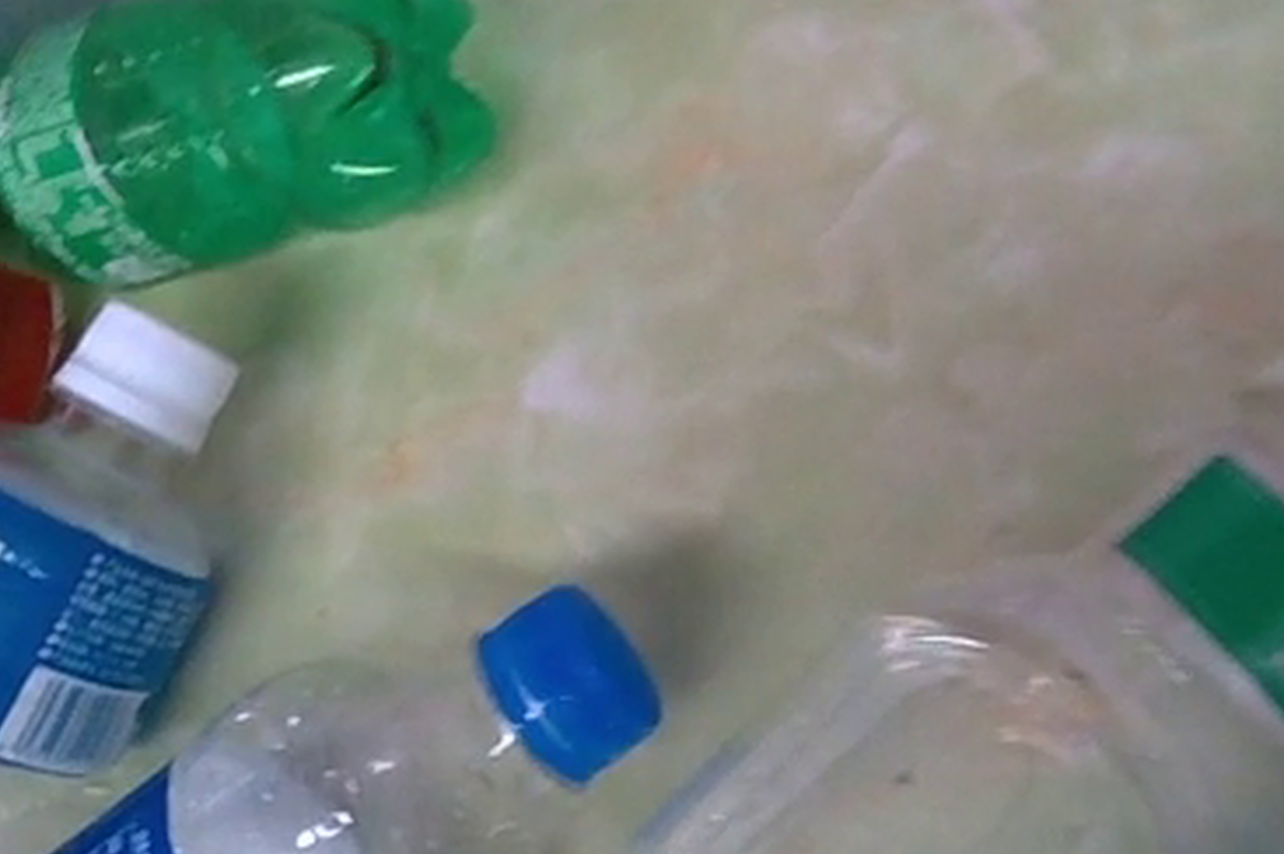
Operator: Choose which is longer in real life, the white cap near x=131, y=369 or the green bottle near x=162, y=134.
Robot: the green bottle
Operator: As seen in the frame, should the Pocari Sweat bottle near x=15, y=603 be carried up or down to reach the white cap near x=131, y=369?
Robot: up
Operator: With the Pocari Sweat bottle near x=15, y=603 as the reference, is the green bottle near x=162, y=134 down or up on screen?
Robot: up
